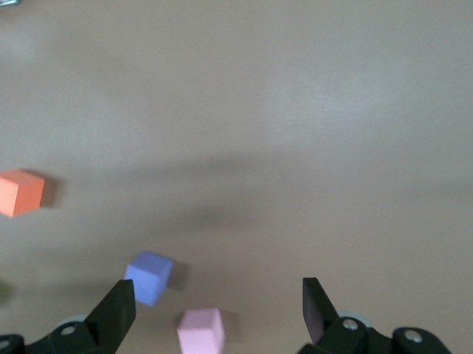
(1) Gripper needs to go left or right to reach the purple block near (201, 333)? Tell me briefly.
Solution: Relative to the gripper, the purple block near (201, 333) is on the left.
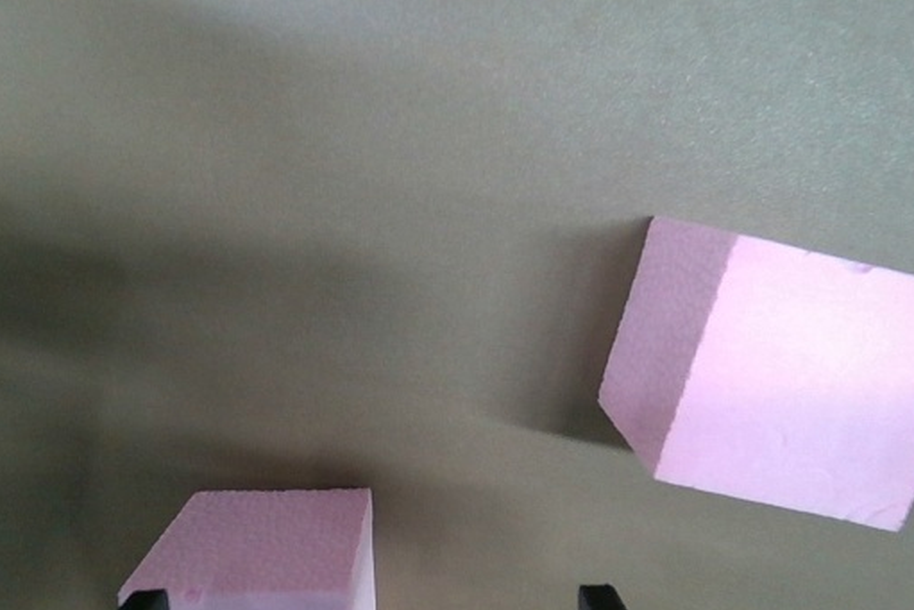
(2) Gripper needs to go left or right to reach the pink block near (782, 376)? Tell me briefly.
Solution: Relative to the gripper, the pink block near (782, 376) is on the right.
